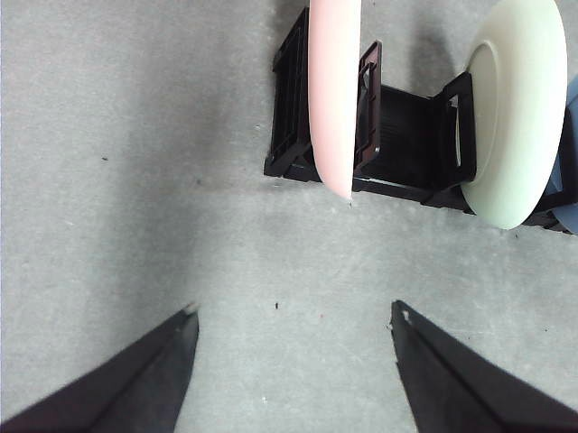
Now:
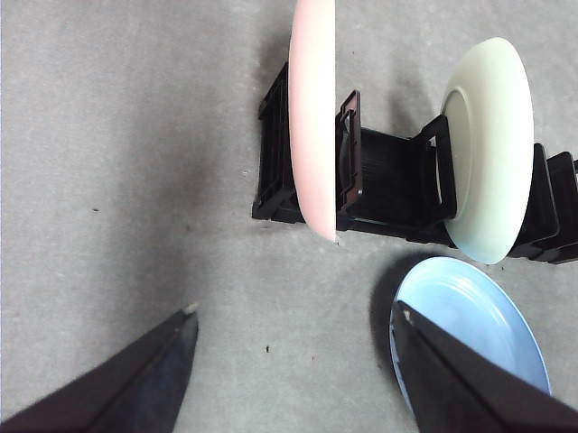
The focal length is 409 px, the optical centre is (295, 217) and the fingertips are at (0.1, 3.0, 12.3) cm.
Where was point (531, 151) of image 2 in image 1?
[562, 109]
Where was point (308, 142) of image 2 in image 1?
[326, 95]
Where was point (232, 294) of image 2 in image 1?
[242, 250]
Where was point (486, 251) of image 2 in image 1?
[504, 214]
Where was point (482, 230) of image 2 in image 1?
[502, 194]
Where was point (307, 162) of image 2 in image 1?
[324, 117]
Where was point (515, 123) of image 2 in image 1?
[547, 77]
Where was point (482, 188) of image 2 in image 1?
[506, 149]
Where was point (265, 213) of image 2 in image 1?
[278, 170]
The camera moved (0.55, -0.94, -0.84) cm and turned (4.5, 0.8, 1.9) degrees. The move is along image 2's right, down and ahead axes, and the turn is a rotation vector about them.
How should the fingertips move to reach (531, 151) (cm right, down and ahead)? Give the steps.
In image 1: (562, 109)
Lens distortion: small
Without the rotation = (562, 109) rotated by (-4.5, -0.8, -1.9) degrees = (546, 135)
Shift in y = 135 − 151 = -16 px
Pixels from centre = 135 − 217 = -82 px
Depth = (focal length × move down − pixels from centre × move ahead) ÷ shift = (409 × (-0.94) − (-82) × (-0.84)) ÷ (-16) = (-384.46 − 68.88) ÷ (-16) = -453.34 ÷ (-16) = 28.3 cm
Right of the camera = (x − centre x) × depth ÷ focal length = (531 − 295) × 28.3 ÷ 409 = 16.3 cm
Down from the camera = (y − centre y) × depth ÷ focal length = (151 − 217) × 28.3 ÷ 409 = -4.6 cm
From the fingertips = (right, down, depth) − fingertips = (16.3, -4.6, 28.3) − (0.1, 3.0, 12.3) = (16.2, -7.6, 16.0) cm
If I closed now, would that point be between the fingertips? no
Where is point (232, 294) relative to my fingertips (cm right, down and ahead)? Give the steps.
In image 1: (242, 250)
Lens distortion: small
Without the rotation = (242, 250) rotated by (-4.5, -0.8, -1.9) degrees = (237, 285)
Shift in y = 285 − 294 = -9 px, too small to triangulate
Depth by eye ≈ 35.5 cm
Right of the camera = (x − centre x) × depth ÷ focal length = (232 − 295) × 35.5 ÷ 409 = -5.5 cm
Down from the camera = (y − centre y) × depth ÷ focal length = (294 − 217) × 35.5 ÷ 409 = 6.7 cm
From the fingertips = (right, down, depth) − fingertips = (-5.5, 6.7, 35.5) − (0.1, 3.0, 12.3) = (-5.6, 3.7, 23.2) cm
If I closed now, would that point be between the fingertips? no
